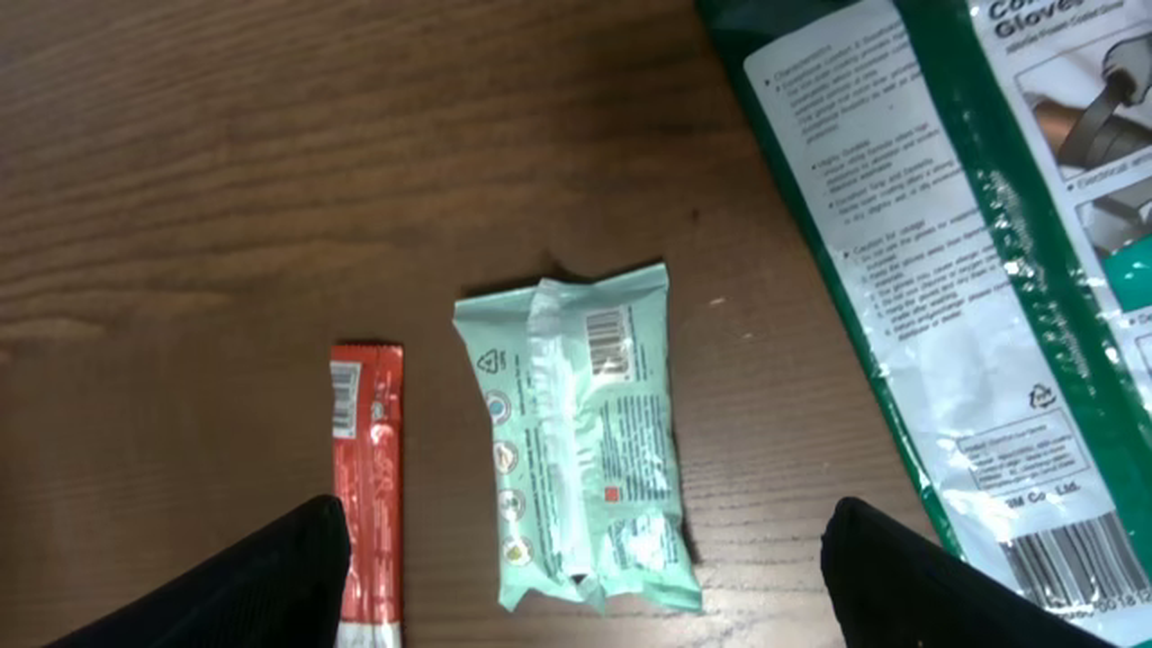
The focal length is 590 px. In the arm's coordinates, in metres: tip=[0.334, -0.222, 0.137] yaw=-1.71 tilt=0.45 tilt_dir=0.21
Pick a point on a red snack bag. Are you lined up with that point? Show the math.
Red snack bag: pixel (366, 366)
Where the gripper would land: (632, 404)
Error right in the picture ≈ -0.117 m
Error up in the picture ≈ 0.010 m
Picture right, in the arm's axes = (cos(yaw), sin(yaw)) = (cos(-1.71), sin(-1.71)) = (-0.139, -0.990)
Picture up, in the arm's axes = (-sin(yaw), cos(yaw)) = (0.990, -0.139)
Move = error right * picture right + error up * picture up = -0.117 * (-0.139, -0.990) + 0.010 * (0.990, -0.139) = (0.026, 0.114) m
Goal = tip + move = (0.334, -0.222) + (0.026, 0.114) = (0.360, -0.108) m
Distance to move = sqrt(0.026^2 + 0.114^2) = 0.117 m
Lined up (within 0.02 m)? 0.117 >= 0.02, so no
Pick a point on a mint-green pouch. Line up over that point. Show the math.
Mint-green pouch: pixel (566, 341)
Where the gripper would land: (632, 404)
Error right in the picture ≈ -0.025 m
Error up in the picture ≈ 0.024 m
Picture right, in the arm's axes = (cos(yaw), sin(yaw)) = (cos(-1.71), sin(-1.71)) = (-0.139, -0.990)
Picture up, in the arm's axes = (-sin(yaw), cos(yaw)) = (0.990, -0.139)
Move = error right * picture right + error up * picture up = -0.025 * (-0.139, -0.990) + 0.024 * (0.990, -0.139) = (0.027, 0.021) m
Goal = tip + move = (0.334, -0.222) + (0.027, 0.021) = (0.361, -0.201) m
Distance to move = sqrt(0.027^2 + 0.021^2) = 0.034 m
Already lined up (within 0.02 m)? 0.034 >= 0.02, so no
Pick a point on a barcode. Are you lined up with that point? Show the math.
Barcode: pixel (1073, 560)
Where the gripper would land: (632, 404)
Error right in the picture ≈ 0.152 m
Error up in the picture ≈ -0.048 m
Picture right, in the arm's axes = (cos(yaw), sin(yaw)) = (cos(-1.71), sin(-1.71)) = (-0.139, -0.990)
Picture up, in the arm's axes = (-sin(yaw), cos(yaw)) = (0.990, -0.139)
Move = error right * picture right + error up * picture up = 0.152 * (-0.139, -0.990) + (-0.048) * (0.990, -0.139) = (-0.069, -0.144) m
Goal = tip + move = (0.334, -0.222) + (-0.069, -0.144) = (0.265, -0.366) m
Distance to move = sqrt((-0.069)^2 + (-0.144)^2) = 0.160 m
Lined up (within 0.02 m)? 0.160 >= 0.02, so no
